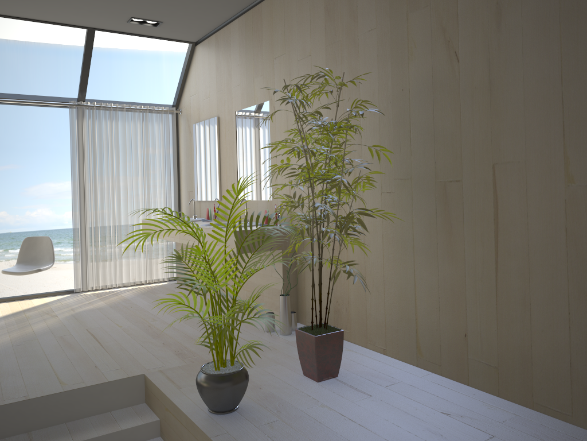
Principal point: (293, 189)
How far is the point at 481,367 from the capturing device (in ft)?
8.61

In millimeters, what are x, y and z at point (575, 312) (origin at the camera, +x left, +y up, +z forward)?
(-1230, -534, 2211)

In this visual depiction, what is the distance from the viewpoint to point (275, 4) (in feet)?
14.0

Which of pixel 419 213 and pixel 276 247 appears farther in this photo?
pixel 276 247

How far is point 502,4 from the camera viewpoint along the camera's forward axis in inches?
97.5

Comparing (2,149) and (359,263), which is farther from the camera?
(2,149)

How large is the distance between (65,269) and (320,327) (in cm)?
1383

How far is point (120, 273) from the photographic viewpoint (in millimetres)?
5768

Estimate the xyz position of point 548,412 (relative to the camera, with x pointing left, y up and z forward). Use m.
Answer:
(-1.17, -1.02, 2.33)

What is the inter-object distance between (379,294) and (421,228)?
58 centimetres

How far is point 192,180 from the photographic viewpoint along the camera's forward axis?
19.4 ft

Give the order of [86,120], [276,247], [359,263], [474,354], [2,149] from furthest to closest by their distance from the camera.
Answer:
[2,149], [86,120], [276,247], [359,263], [474,354]

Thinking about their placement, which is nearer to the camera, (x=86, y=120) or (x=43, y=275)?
(x=86, y=120)

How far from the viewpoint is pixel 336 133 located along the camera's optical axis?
2.65 metres

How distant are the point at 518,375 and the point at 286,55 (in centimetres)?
285

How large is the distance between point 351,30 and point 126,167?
11.1ft

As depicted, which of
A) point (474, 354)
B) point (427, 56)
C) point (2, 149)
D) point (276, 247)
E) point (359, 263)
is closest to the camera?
point (474, 354)

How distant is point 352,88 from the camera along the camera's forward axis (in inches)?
135

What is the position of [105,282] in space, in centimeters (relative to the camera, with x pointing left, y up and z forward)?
(210, -103, 565)

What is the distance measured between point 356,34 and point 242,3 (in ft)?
5.20

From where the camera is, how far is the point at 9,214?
1422cm

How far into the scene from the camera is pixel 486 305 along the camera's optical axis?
8.51ft

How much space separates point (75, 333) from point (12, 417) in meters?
1.34
